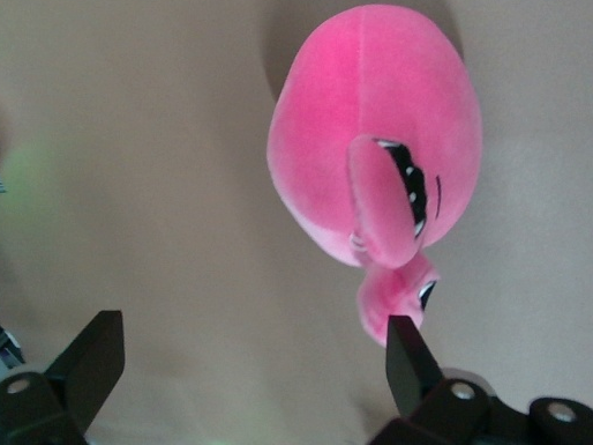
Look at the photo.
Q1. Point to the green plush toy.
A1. No green plush toy in view, so I can't say.

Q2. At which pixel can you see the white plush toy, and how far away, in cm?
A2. There isn't a white plush toy in this view.

